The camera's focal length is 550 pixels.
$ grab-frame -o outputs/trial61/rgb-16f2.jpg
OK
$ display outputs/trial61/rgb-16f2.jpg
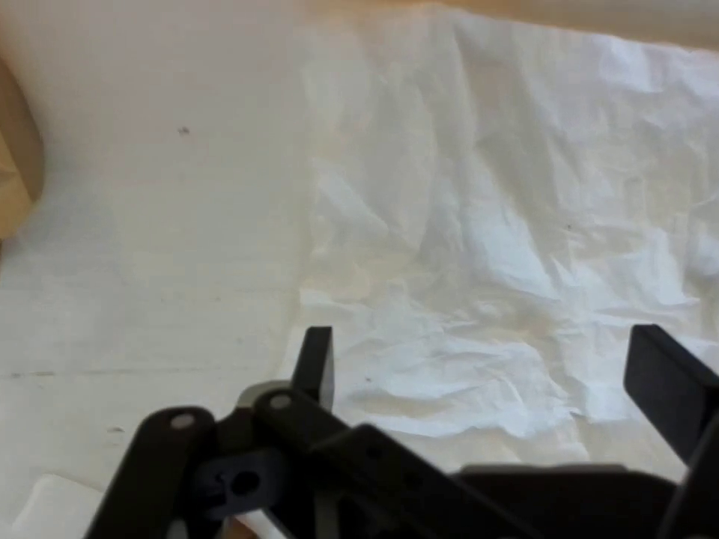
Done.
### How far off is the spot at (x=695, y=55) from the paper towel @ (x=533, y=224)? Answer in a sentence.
Going straight from the paper towel @ (x=533, y=224) to the spot at (x=695, y=55) covers 85 millimetres.

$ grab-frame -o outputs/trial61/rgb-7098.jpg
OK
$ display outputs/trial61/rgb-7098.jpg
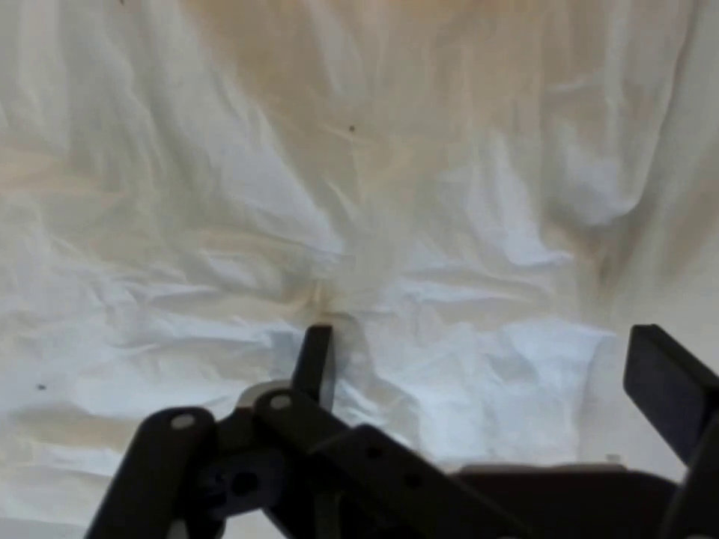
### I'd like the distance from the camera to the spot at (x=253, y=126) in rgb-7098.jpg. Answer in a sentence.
The photo places the spot at (x=253, y=126) in rgb-7098.jpg at a depth of 139 millimetres.

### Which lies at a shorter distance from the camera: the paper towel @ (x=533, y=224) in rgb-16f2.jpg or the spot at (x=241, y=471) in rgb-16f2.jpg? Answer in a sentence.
When the paper towel @ (x=533, y=224) in rgb-16f2.jpg and the spot at (x=241, y=471) in rgb-16f2.jpg are compared by distance to the camera, the closer is the spot at (x=241, y=471) in rgb-16f2.jpg.

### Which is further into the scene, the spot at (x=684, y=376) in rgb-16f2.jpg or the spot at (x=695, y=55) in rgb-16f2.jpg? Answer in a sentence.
Out of the spot at (x=684, y=376) in rgb-16f2.jpg and the spot at (x=695, y=55) in rgb-16f2.jpg, the one further from the camera is the spot at (x=695, y=55) in rgb-16f2.jpg.

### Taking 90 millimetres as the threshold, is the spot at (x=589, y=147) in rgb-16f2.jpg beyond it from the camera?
Yep.

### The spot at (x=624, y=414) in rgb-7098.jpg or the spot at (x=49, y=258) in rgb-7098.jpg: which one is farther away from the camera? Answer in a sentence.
Checking the spot at (x=624, y=414) in rgb-7098.jpg against the spot at (x=49, y=258) in rgb-7098.jpg, the farther from the camera turns out to be the spot at (x=624, y=414) in rgb-7098.jpg.

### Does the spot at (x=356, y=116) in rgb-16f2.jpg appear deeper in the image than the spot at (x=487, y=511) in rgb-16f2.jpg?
Yep.

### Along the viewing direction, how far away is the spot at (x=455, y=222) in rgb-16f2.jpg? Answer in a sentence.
The spot at (x=455, y=222) in rgb-16f2.jpg lies at roughly 221 millimetres from the camera.

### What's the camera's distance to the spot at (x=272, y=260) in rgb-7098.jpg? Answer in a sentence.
The z-distance from the camera to the spot at (x=272, y=260) in rgb-7098.jpg is 150 millimetres.

